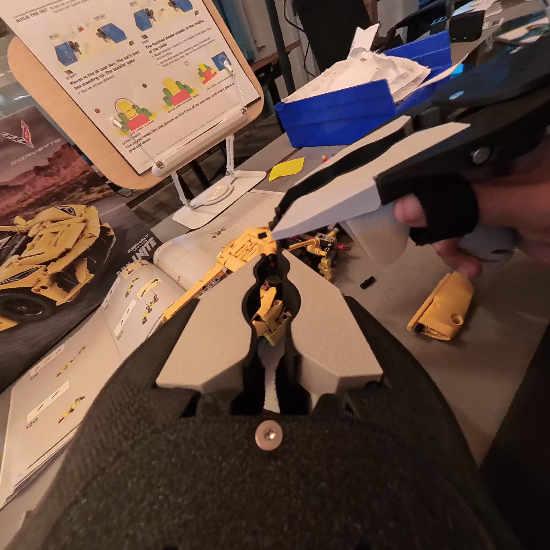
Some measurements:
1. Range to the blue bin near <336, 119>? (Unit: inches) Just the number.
18.4
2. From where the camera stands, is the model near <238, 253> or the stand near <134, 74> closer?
model
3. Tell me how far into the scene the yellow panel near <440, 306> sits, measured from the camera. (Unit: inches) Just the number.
7.2
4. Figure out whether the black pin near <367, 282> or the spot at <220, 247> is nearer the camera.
black pin near <367, 282>
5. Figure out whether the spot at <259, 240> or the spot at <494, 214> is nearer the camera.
spot at <494, 214>
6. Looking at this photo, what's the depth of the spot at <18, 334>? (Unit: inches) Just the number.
13.6
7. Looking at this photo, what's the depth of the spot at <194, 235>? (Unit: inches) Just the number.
17.3
